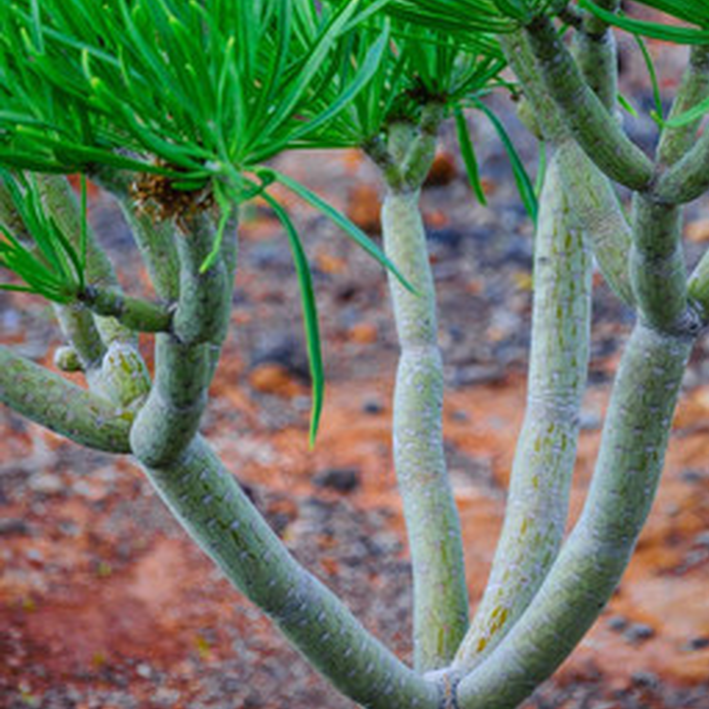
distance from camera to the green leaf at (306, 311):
1.15 meters
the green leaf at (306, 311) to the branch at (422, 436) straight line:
0.48 meters
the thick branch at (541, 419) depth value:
1.60 meters
